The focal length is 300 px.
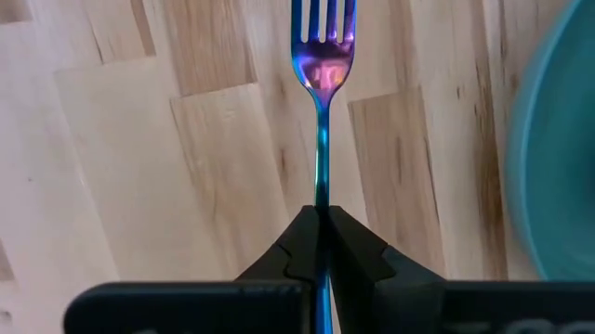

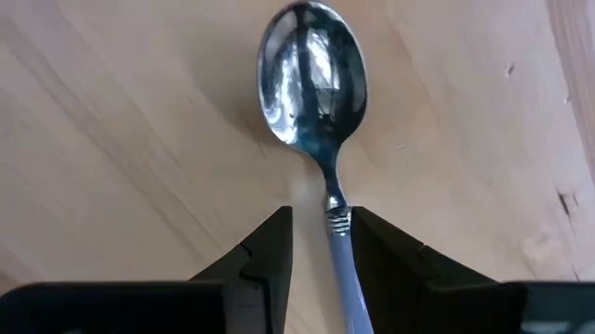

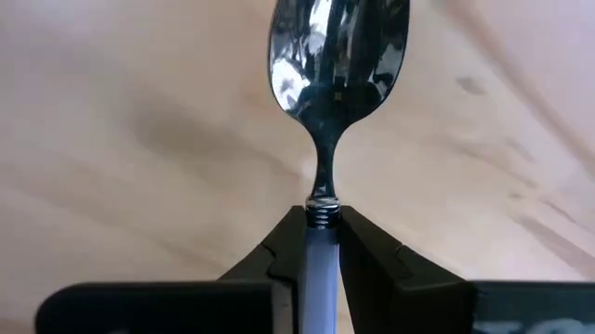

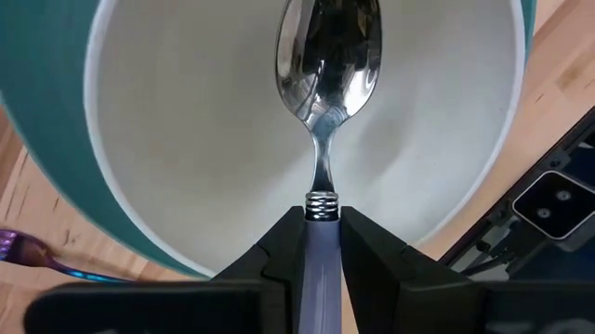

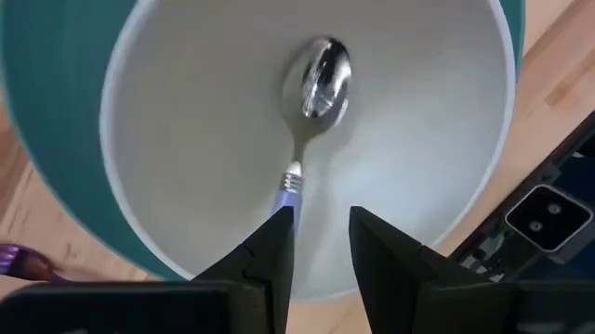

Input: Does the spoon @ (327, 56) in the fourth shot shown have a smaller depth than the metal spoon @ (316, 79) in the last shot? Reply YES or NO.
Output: YES
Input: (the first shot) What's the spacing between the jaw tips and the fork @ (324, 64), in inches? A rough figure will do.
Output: 2in
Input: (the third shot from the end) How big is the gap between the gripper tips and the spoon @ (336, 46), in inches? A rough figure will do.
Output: 2in
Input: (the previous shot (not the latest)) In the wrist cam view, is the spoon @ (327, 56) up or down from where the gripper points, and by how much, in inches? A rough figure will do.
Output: Up 2in
